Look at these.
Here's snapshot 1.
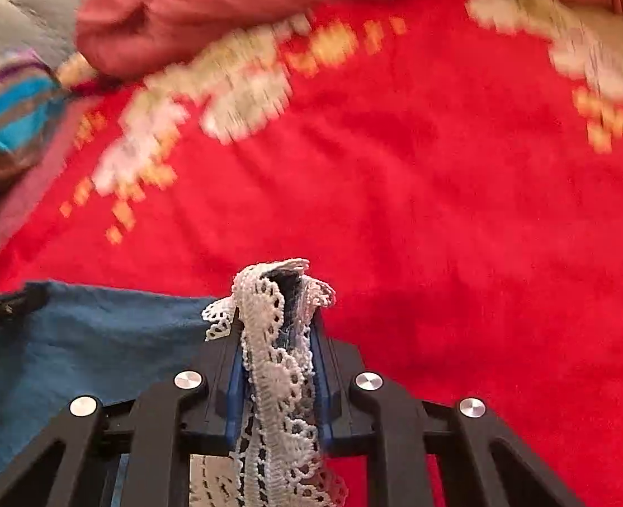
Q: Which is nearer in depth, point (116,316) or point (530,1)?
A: point (116,316)
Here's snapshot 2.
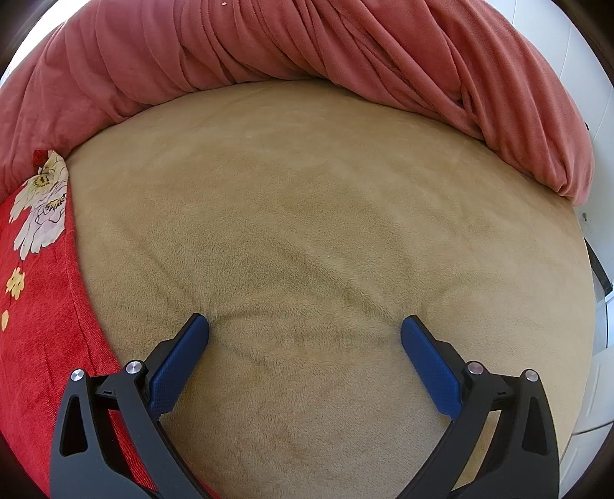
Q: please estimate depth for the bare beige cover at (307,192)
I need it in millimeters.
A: 126
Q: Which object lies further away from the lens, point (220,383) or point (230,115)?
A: point (230,115)
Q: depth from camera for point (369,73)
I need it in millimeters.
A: 195
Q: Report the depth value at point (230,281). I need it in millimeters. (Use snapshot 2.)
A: 96
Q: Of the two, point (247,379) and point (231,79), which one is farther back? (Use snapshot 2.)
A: point (231,79)
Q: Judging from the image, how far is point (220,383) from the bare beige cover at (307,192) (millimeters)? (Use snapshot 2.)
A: 102
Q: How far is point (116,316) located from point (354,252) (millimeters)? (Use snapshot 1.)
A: 161
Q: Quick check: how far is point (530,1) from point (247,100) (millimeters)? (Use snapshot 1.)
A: 360
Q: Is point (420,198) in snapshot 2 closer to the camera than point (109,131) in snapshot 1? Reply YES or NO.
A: YES
